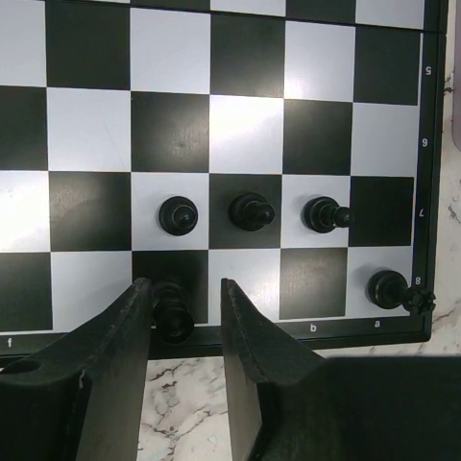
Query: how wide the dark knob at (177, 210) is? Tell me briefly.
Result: Roughly 15 mm.
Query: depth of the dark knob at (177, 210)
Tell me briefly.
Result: Close to 162 mm.
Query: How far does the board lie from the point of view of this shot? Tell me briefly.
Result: Somewhere near 156 mm.
